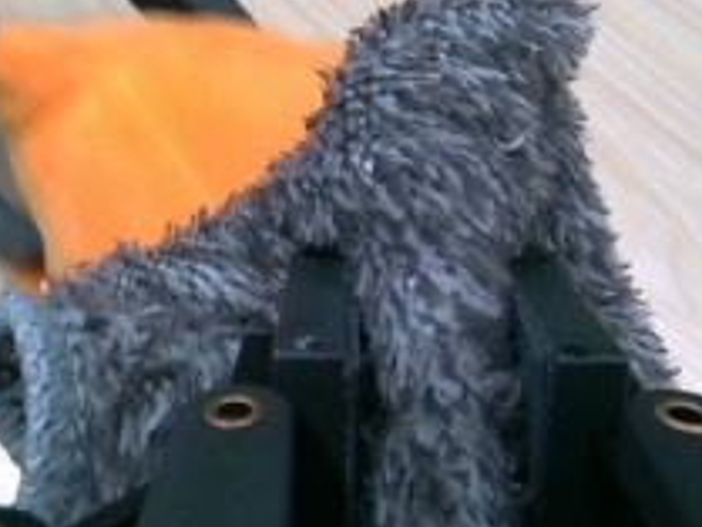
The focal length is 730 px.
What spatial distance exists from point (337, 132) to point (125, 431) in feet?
0.144

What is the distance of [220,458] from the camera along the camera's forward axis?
6.1 centimetres

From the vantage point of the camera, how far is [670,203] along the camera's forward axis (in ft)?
0.816

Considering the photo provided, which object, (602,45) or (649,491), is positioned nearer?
(649,491)

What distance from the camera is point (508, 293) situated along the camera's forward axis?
0.085 metres

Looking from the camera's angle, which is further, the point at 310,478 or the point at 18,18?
the point at 18,18

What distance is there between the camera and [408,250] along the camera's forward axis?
0.083 meters

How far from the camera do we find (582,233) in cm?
9.7

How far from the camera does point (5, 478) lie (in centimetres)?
19.5

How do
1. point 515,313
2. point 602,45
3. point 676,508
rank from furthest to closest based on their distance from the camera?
point 602,45 > point 515,313 > point 676,508

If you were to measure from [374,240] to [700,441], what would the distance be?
3.9 centimetres

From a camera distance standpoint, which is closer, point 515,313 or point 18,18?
point 515,313

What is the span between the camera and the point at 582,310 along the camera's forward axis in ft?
0.256

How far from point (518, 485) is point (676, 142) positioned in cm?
22.4

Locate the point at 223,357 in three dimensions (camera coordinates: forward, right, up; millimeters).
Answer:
(89, -16, -11)

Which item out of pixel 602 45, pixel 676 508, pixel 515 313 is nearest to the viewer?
pixel 676 508

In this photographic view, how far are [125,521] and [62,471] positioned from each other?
0.025m

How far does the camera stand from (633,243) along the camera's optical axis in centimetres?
23.9

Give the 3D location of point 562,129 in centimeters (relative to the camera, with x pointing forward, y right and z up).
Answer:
(9.4, 2.7, 1.7)

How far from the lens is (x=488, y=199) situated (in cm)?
8.6

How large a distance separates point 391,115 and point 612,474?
4.5cm

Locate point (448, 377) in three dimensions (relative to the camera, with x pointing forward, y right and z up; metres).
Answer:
(0.078, 0.010, -0.012)
